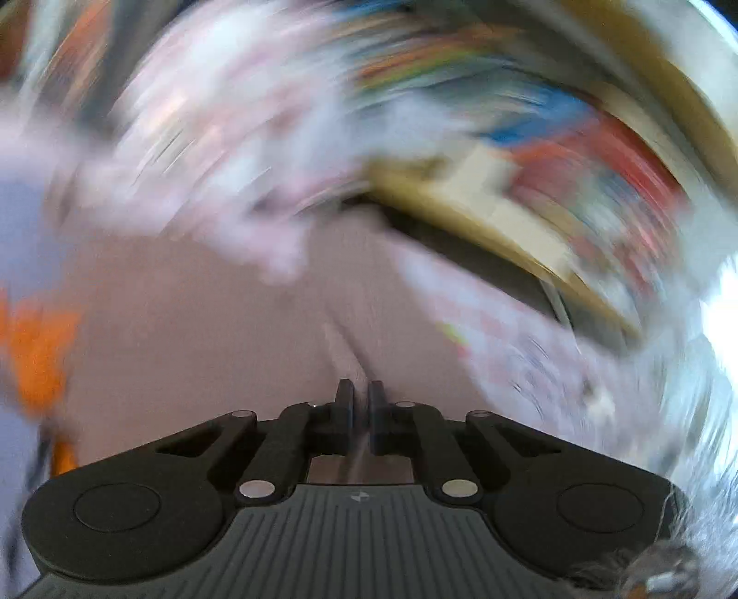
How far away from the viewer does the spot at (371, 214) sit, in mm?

335 millimeters.

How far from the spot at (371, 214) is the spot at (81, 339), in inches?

That's roughly 10.9 inches.

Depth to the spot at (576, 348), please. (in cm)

It's about 33.1 centimeters away.

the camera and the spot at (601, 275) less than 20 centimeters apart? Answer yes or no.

no

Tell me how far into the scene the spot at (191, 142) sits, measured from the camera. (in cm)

Estimated at 21.0 centimeters.

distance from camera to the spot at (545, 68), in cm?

30.5 centimeters, roughly.

